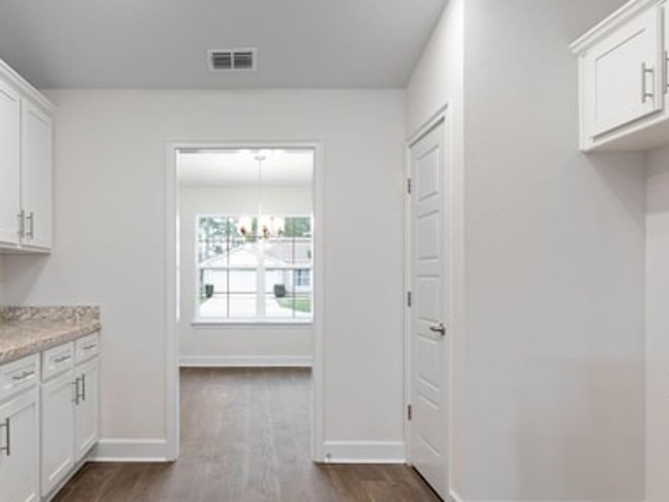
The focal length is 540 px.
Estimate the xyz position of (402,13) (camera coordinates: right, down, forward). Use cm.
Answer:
(36, -135, 325)

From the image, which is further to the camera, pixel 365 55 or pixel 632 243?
pixel 365 55

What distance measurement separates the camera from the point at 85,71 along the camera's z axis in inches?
133

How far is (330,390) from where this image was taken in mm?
3758

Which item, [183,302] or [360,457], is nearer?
[360,457]

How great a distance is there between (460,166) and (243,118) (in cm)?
157

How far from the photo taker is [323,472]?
3.52 metres

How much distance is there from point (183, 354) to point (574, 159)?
576 centimetres

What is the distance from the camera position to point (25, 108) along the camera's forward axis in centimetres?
304

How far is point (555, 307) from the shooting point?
2.91 metres

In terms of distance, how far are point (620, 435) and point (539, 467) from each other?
0.42m

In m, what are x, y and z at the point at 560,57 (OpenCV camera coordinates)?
(1.10, -0.96, 2.97)

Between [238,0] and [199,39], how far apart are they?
37cm

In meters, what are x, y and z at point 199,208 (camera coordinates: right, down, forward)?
(-1.93, -0.60, 7.54)

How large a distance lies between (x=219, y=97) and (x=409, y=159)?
1363 mm

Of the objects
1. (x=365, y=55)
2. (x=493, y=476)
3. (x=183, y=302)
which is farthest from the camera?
(x=183, y=302)

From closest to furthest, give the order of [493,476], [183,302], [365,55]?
[493,476]
[365,55]
[183,302]

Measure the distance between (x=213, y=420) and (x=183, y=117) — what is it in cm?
261

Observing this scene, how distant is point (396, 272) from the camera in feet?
12.6

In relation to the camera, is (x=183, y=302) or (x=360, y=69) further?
(x=183, y=302)

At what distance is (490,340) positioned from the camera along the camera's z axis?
2.87 m

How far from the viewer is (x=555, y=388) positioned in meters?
2.90

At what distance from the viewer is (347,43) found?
3418 mm
